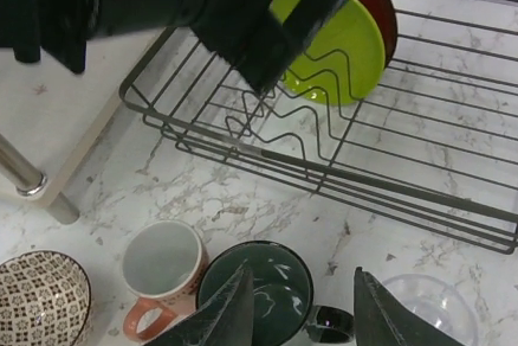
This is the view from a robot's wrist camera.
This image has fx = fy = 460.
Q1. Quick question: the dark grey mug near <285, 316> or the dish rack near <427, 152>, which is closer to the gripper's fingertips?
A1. the dark grey mug

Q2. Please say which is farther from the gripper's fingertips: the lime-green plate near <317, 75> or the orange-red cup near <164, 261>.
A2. the lime-green plate

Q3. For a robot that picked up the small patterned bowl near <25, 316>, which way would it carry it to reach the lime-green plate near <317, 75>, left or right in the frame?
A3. right

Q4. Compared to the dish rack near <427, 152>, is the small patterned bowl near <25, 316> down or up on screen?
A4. down

